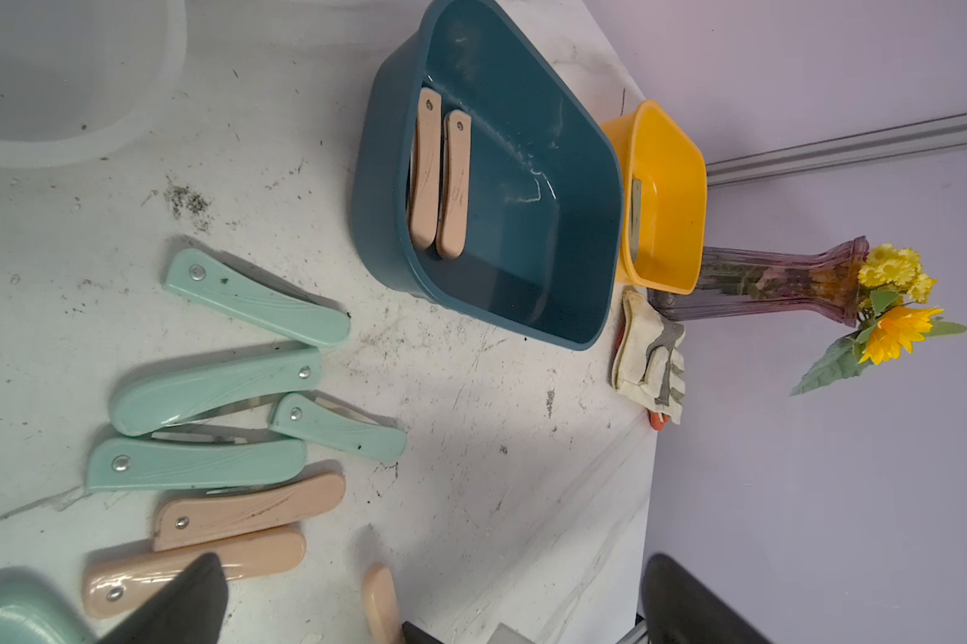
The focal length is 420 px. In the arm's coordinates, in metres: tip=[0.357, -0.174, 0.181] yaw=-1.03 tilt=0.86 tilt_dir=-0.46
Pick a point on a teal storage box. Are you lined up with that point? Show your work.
Teal storage box: pixel (529, 277)
Going straight down, the gripper lands at: (219, 440)
Error right in the picture ≈ 0.264 m
Error up in the picture ≈ 0.092 m
Picture right, in the arm's axes = (cos(yaw), sin(yaw)) = (cos(-1.03), sin(-1.03)) = (0.515, -0.857)
Picture up, in the arm's axes = (-sin(yaw), cos(yaw)) = (0.857, 0.515)
Move = error right × picture right + error up × picture up = 0.264 × (0.515, -0.857) + 0.092 × (0.857, 0.515) = (0.215, -0.179) m
Goal = tip + move = (0.357, -0.174) + (0.215, -0.179) = (0.572, -0.353) m
Distance to move = √(0.215² + (-0.179)²) = 0.280 m
Lined up (within 0.02 m)? 0.280 ≥ 0.02, so no
